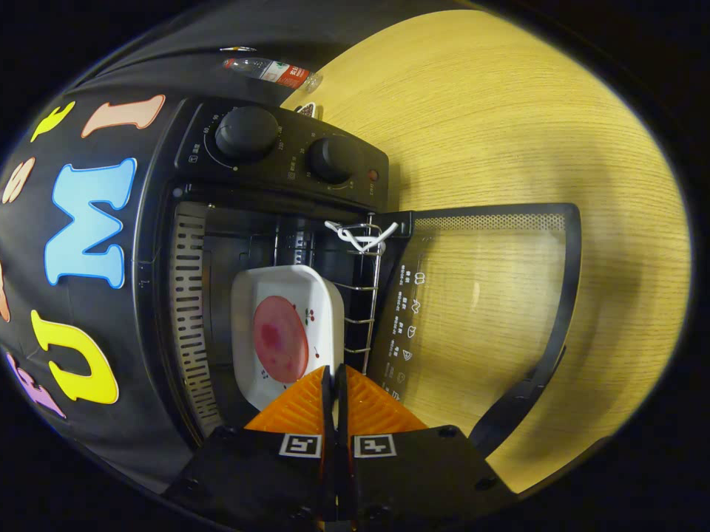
what depth is pixel x=423, y=174 at Answer: ~18.0 centimeters.
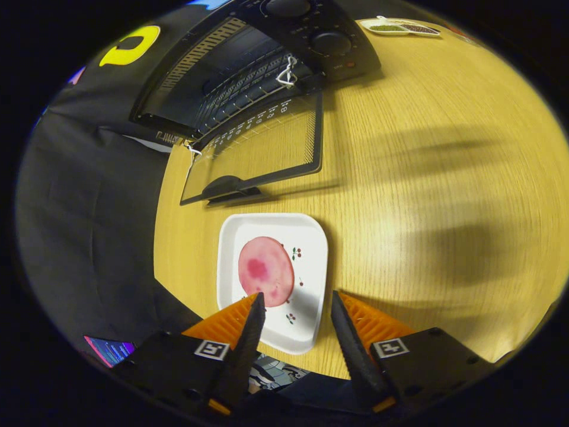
what depth is the pink meat slice at x=265, y=270 at Answer: ~18.3 centimeters.
